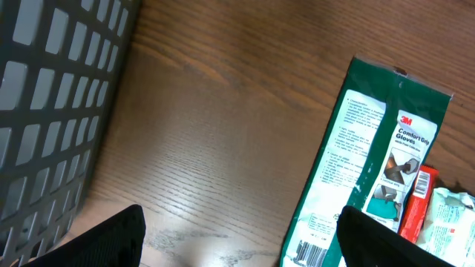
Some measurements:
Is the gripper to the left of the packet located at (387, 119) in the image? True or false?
True.
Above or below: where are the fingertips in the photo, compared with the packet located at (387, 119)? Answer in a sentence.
In the photo, the fingertips are below the packet located at (387, 119).
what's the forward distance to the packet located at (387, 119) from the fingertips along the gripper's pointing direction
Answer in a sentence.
Projected onto the approach axis, the distance from the fingertips to the packet located at (387, 119) comes to 0.198 m.
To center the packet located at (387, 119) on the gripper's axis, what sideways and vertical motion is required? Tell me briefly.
Move the gripper 0.179 m right and 0.040 m down.
